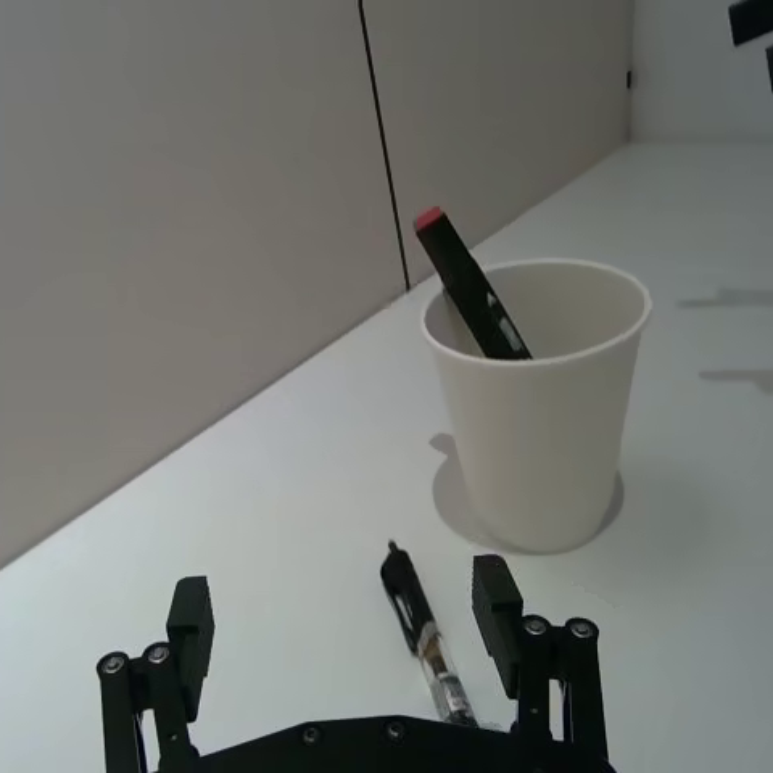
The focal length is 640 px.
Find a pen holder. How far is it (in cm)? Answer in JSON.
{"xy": [537, 422], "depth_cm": 23.6}
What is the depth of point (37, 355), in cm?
35.2
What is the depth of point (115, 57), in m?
0.34
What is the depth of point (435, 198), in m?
0.55
